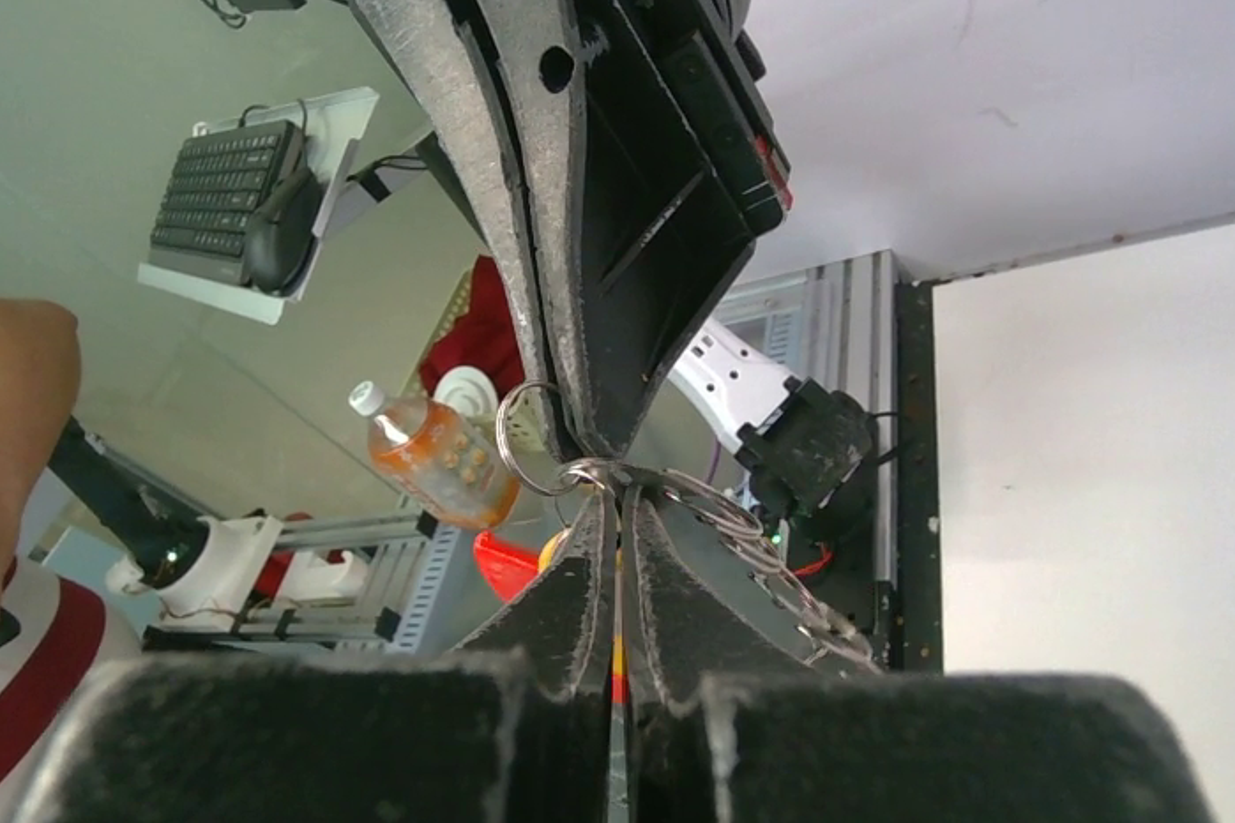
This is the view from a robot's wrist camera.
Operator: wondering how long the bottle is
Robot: Approx. 197 mm.
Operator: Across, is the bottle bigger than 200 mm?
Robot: Nope.
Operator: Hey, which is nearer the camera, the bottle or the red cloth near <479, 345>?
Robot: The bottle.
